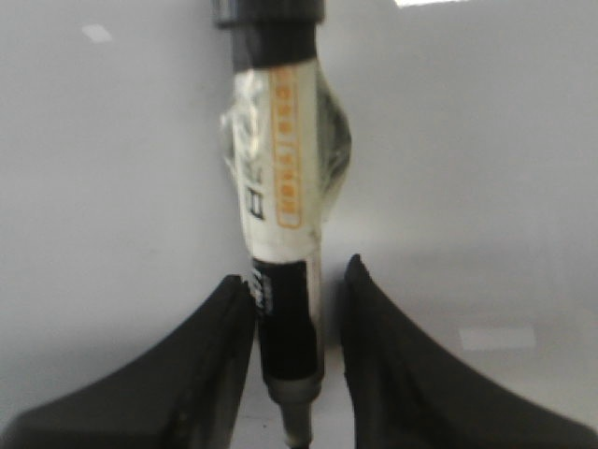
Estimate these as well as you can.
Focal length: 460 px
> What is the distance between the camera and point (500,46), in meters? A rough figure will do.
~0.11 m
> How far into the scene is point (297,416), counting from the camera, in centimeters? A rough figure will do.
~12 cm
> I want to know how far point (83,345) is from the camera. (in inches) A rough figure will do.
~5 in
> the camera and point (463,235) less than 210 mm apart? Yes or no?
Yes
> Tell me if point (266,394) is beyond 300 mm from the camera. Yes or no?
No
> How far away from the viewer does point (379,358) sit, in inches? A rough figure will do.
~4 in
